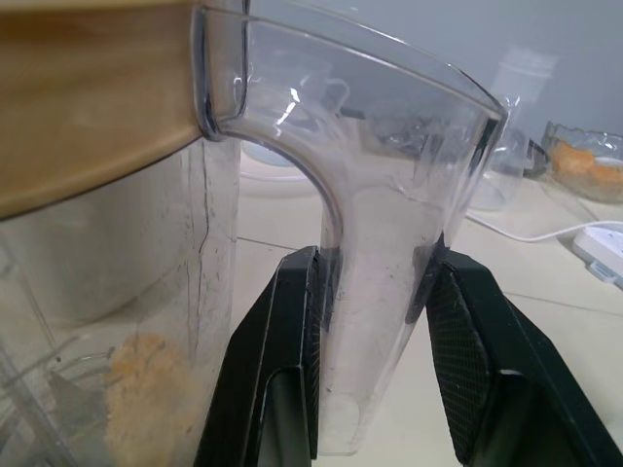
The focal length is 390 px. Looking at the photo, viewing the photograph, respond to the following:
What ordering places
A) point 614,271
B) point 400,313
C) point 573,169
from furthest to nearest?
1. point 573,169
2. point 614,271
3. point 400,313

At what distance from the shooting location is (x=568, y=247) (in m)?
0.41

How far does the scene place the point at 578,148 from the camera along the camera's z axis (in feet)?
1.87

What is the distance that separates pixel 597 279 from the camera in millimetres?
370

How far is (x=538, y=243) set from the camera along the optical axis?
404 millimetres

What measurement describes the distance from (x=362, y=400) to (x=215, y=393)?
0.06 metres

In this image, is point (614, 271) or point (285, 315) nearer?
point (285, 315)

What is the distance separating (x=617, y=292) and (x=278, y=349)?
424 mm

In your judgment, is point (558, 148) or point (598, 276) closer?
point (598, 276)

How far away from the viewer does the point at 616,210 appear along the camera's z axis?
514 mm

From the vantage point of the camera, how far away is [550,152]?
56.1cm

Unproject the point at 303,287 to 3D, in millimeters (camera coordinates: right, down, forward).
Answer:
(-1, 10, 74)

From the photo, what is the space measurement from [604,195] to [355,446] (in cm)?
59.6

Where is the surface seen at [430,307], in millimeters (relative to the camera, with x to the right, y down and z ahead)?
(27, 16, 84)

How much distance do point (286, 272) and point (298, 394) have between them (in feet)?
0.08

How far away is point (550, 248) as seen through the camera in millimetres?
400

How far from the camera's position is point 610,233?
40.9 cm

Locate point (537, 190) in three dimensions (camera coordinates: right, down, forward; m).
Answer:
(0.315, -0.058, 0.518)

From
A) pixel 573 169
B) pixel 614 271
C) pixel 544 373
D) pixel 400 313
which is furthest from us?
pixel 573 169

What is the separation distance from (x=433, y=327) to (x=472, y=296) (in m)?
0.02

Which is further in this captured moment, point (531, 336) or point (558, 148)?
point (558, 148)

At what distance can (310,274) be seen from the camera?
0.258ft

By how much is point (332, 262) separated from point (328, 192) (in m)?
0.01
